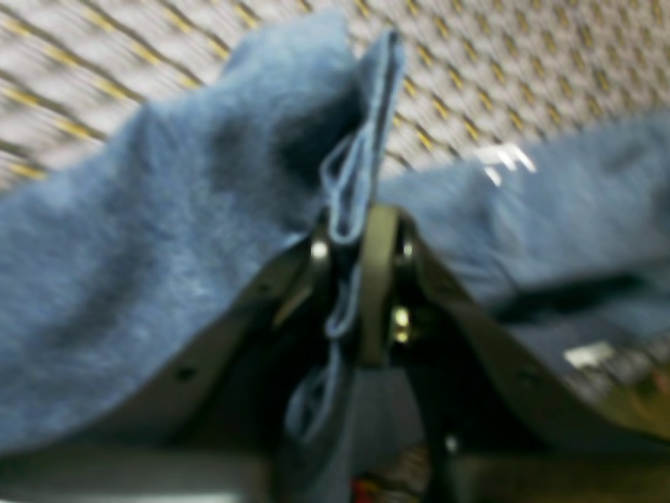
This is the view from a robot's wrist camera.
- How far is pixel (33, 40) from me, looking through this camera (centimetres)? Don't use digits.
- Nineteen centimetres
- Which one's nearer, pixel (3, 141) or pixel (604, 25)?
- Pixel (3, 141)
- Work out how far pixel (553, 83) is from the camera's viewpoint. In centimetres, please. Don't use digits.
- Twenty-seven centimetres
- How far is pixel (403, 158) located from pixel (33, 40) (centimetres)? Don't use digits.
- Twenty centimetres
